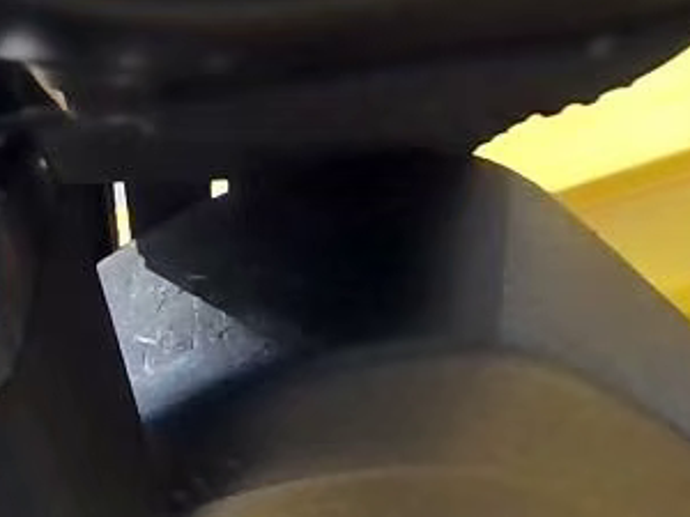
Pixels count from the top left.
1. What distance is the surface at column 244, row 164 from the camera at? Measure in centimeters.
6.8 cm
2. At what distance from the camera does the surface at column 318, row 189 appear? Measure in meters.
0.102 m
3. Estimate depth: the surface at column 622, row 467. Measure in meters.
0.104 m
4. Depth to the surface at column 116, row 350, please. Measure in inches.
2.7 in
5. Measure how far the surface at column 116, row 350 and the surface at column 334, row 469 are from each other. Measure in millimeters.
33 mm
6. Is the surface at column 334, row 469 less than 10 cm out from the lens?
yes
